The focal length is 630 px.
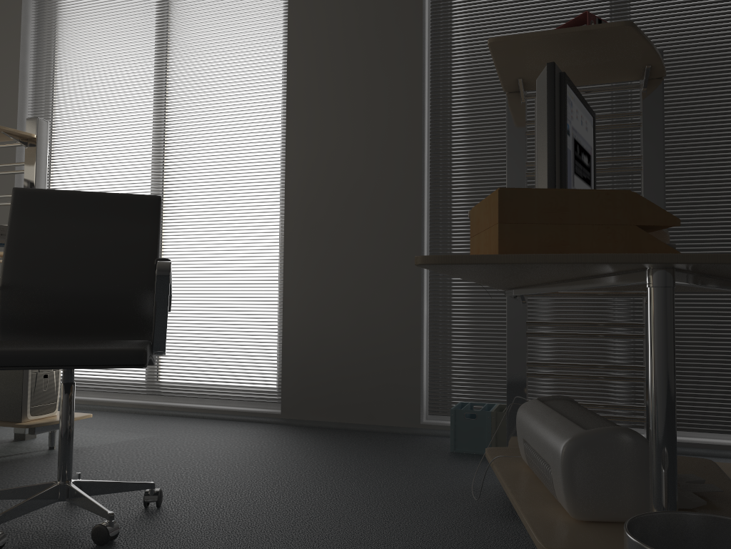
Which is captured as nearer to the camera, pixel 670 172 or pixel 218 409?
pixel 670 172

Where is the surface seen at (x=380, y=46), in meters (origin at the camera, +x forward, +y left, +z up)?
(3.47, -0.08, 1.25)

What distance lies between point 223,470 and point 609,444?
180cm

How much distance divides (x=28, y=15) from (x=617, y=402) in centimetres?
447

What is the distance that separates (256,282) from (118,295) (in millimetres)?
1730

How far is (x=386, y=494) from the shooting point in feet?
7.24

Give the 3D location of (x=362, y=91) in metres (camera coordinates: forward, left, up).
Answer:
(3.49, 0.02, 1.01)

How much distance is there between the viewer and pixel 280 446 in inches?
116

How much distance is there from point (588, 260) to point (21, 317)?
182cm

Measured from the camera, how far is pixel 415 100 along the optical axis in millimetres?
3387

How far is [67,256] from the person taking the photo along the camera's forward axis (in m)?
2.11

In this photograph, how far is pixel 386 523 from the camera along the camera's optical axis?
1.91 m

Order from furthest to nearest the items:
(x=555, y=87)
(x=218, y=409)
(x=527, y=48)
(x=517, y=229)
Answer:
(x=218, y=409) → (x=527, y=48) → (x=555, y=87) → (x=517, y=229)

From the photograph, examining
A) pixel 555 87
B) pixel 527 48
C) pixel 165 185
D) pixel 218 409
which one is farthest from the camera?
pixel 165 185

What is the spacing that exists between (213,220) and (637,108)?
2416 millimetres

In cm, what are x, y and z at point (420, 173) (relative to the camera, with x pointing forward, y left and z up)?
(336, -29, 54)

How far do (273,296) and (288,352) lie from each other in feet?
1.36

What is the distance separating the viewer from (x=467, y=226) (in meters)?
3.33

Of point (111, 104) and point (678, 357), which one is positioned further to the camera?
point (111, 104)

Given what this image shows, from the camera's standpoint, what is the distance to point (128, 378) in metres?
4.09

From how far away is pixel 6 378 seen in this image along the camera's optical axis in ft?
9.10

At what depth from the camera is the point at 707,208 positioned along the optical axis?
9.76 ft

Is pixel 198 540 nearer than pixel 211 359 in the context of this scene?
Yes
